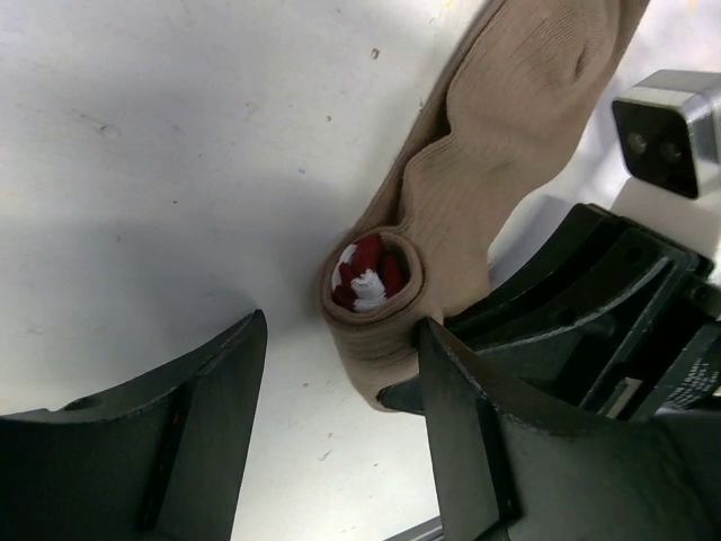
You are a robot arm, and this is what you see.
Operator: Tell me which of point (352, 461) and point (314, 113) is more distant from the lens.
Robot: Point (352, 461).
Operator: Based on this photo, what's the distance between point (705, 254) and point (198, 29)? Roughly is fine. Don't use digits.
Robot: One hundred eighty-five millimetres.
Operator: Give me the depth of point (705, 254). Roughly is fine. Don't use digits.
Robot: One hundred sixty-four millimetres.
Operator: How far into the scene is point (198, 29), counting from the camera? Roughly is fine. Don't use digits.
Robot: One hundred millimetres.
